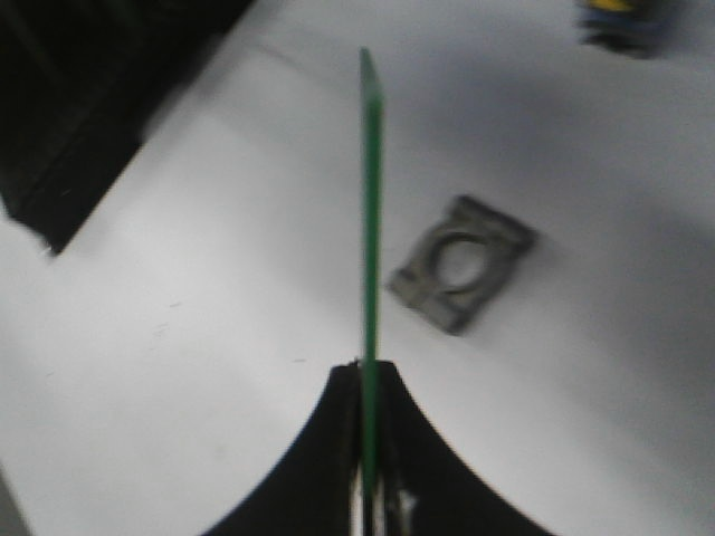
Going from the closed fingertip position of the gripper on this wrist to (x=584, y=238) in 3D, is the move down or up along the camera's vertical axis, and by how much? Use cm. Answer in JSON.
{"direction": "up", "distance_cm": 3.9}

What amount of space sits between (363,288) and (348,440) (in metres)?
0.177

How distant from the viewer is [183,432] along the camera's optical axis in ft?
0.911

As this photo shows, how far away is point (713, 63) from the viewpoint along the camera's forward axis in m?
0.227

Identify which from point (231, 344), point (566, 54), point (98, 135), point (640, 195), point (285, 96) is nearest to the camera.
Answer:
point (640, 195)

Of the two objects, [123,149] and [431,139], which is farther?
[123,149]

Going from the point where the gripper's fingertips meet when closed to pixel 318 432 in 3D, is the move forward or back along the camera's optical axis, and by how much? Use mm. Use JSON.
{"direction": "back", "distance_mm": 31}

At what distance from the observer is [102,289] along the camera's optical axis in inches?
13.39

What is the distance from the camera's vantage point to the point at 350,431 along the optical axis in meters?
0.086

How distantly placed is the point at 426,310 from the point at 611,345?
0.233ft

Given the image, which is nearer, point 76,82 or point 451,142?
point 451,142

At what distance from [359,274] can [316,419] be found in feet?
0.582

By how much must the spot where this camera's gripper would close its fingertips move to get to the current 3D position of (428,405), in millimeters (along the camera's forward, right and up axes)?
(113, 28, -31)

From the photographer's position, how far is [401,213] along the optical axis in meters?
0.266

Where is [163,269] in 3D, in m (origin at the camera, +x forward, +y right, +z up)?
(0.323, -0.111, -0.008)

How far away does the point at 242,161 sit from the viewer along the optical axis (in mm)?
326

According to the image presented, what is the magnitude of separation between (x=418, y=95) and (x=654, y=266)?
140 mm

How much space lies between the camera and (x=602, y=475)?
0.643 ft

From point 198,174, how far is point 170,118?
58 mm

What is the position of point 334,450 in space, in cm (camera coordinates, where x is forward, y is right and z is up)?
(8.0, -0.3, -2.8)

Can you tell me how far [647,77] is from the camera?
23.7 cm

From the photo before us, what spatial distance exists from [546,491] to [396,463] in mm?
152

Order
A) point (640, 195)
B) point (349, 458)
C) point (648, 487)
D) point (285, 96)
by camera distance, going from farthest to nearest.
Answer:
point (285, 96) → point (640, 195) → point (648, 487) → point (349, 458)

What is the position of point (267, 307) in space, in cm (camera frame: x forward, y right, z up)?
(28.2, -4.4, -2.7)

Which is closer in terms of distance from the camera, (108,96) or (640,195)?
(640,195)

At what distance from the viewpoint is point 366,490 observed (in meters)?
0.101

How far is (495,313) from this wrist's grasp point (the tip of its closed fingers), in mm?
127
